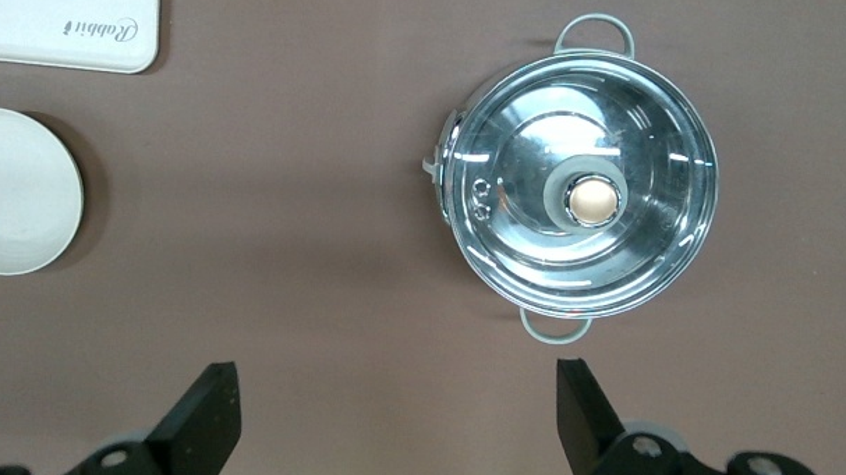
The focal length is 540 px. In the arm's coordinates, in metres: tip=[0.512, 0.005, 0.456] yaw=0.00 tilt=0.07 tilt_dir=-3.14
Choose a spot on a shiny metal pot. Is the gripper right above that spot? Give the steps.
Shiny metal pot: pixel (574, 172)
Going straight down, the gripper lands at: (446, 195)
Offset right in the image ≈ 0.108 m
Offset up in the image ≈ 0.027 m
Image right, in the arm's axes = (cos(yaw), sin(yaw)) = (cos(0.00), sin(0.00)) = (1.000, 0.000)
Image up, in the arm's axes = (-sin(yaw), cos(yaw)) = (0.000, 1.000)
Move = offset right × image right + offset up × image up = 0.108 × (1.000, 0.000) + 0.027 × (0.000, 1.000) = (0.108, 0.027) m
New position = tip + move = (0.512, 0.005) + (0.108, 0.027) = (0.620, 0.032) m
Length of the move = √(0.108² + 0.027²) = 0.111 m
Lined up (within 0.02 m)? 0.111 ≥ 0.02, so no
